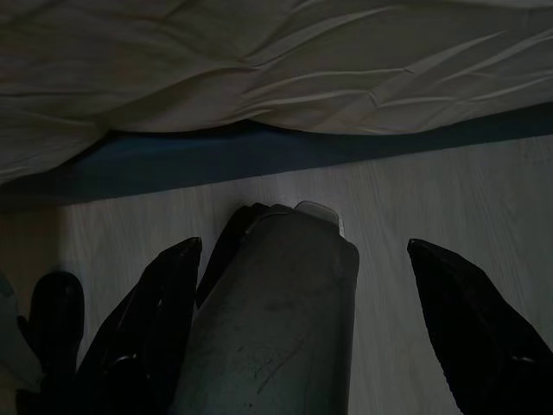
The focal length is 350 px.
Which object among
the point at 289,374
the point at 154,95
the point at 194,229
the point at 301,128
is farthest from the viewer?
the point at 194,229

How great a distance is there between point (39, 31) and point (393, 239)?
1.691 ft

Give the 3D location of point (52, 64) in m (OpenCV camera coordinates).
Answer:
(-0.110, -0.067, 0.170)

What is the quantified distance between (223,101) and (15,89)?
0.116m

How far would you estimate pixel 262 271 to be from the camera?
0.149m

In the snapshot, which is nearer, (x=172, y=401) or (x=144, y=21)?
(x=172, y=401)

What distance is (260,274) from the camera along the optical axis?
0.148 m

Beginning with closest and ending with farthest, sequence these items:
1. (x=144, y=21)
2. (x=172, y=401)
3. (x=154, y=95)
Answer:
(x=172, y=401) < (x=144, y=21) < (x=154, y=95)

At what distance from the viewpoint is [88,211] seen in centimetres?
54.0

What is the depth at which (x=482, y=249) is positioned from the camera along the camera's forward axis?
0.558 m

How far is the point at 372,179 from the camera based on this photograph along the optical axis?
0.570 meters

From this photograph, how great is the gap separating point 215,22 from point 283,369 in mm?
148

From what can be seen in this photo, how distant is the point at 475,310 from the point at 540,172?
64.8 centimetres

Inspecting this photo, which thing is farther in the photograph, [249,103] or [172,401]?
[249,103]

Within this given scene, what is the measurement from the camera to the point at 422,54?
8.06 inches

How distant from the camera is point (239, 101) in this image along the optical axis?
238mm

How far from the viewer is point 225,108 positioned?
0.246 metres

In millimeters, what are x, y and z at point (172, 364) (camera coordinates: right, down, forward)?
(-24, 38, 81)

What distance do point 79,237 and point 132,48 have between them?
0.453 metres

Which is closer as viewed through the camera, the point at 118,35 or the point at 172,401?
the point at 172,401

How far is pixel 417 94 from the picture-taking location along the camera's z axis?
0.249 m

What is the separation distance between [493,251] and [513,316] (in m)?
0.573

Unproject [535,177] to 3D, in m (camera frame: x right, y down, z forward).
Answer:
(0.435, -0.040, 0.579)
